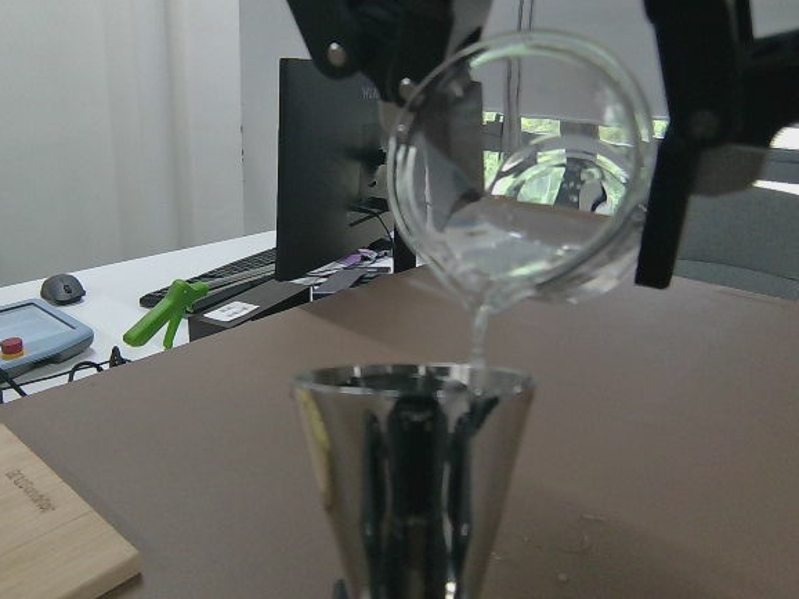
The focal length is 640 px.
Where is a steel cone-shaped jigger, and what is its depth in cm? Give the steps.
Pixel: (414, 473)
Endpoints: (317, 481), (510, 481)
Size in the image = 510 - 317 = 193 px
Actual size ≈ 3.8 cm
Distance = focal length × actual size / size in the image = 640 × 3.8 / 193 = 12.6 cm
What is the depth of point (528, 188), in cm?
13.5
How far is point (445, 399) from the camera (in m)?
0.12
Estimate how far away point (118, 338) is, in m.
1.06
